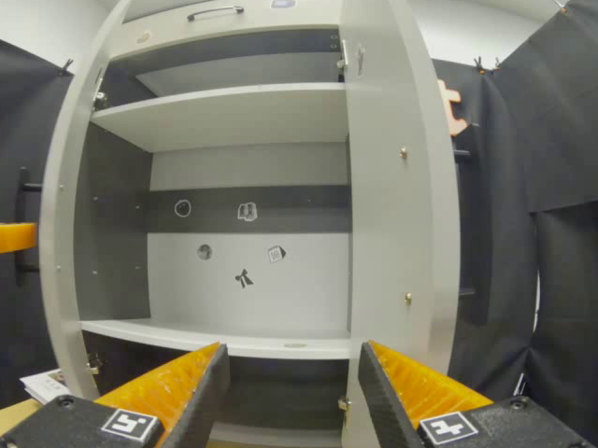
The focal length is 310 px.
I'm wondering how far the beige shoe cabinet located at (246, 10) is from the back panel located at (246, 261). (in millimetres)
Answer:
639 millimetres.
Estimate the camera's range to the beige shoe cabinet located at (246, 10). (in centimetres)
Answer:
43.1 centimetres.
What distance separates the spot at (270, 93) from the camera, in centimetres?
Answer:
43.5 centimetres.
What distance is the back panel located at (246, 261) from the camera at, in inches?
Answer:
28.0 inches.
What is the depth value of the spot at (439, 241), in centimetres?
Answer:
13.7 centimetres.
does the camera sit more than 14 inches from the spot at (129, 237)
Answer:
Yes.
